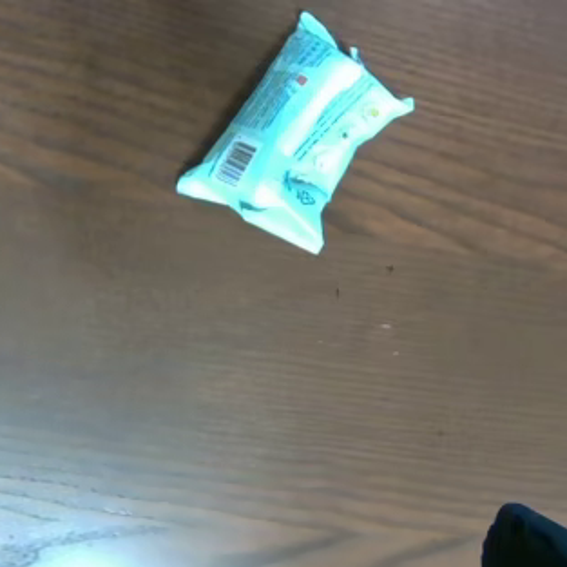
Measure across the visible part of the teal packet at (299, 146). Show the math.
Real size ≈ 10.6 cm
Edges: (245, 220), (361, 63)
Size in the image = sqrt((361 - 245)^2 + (220 - 63)^2) = 195 px
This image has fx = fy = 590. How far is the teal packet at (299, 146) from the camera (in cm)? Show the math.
Depth = focal length * real size / size in the image = 590 * 10.6 / 195 = 32.1 cm
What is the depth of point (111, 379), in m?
0.33
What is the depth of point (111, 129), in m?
0.33
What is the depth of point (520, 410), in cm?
38.2
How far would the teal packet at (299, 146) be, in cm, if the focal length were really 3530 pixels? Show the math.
Depth = focal length * real size / size in the image = 3530 * 10.6 / 195 = 191.9 cm
